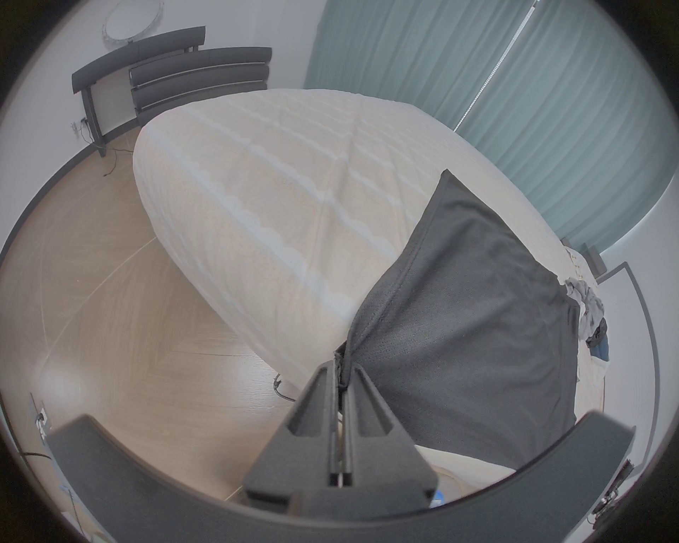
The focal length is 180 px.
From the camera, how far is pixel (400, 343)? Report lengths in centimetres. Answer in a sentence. It's roughly 12.1 centimetres from the lens.
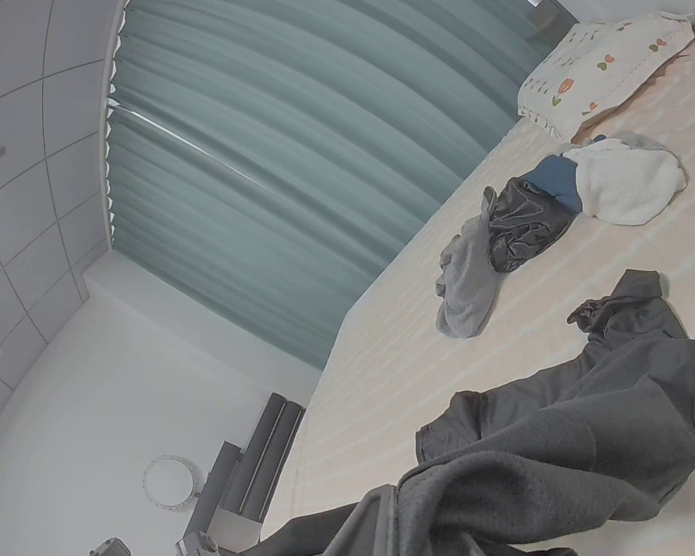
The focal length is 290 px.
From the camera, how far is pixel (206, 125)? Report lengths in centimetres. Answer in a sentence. It's roughly 178.9 centimetres from the lens.
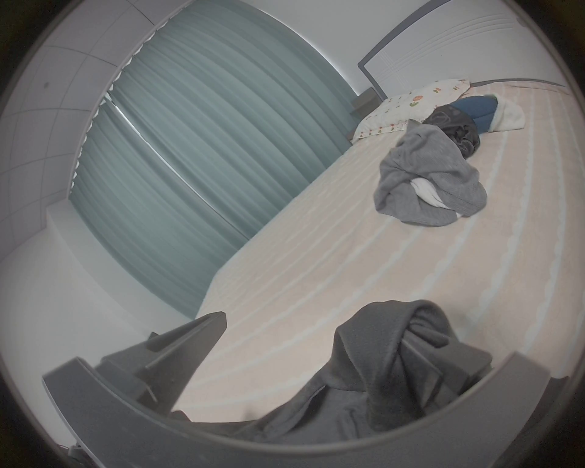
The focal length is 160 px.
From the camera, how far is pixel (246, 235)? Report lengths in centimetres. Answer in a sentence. It's roughly 150.6 centimetres from the lens.
